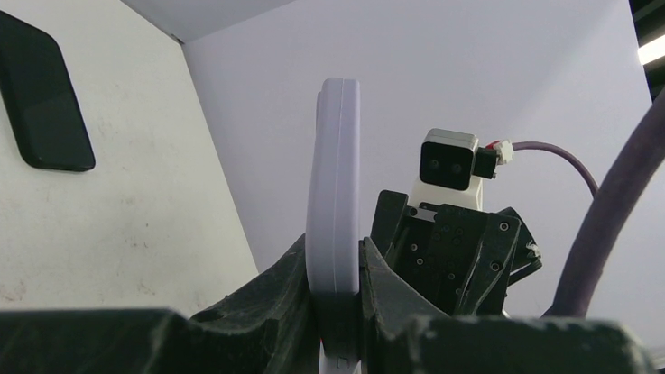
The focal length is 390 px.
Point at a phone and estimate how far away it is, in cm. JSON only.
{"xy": [23, 50], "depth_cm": 36.6}
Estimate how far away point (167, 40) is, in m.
0.740
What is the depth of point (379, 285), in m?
0.093
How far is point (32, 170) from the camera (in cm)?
34.2
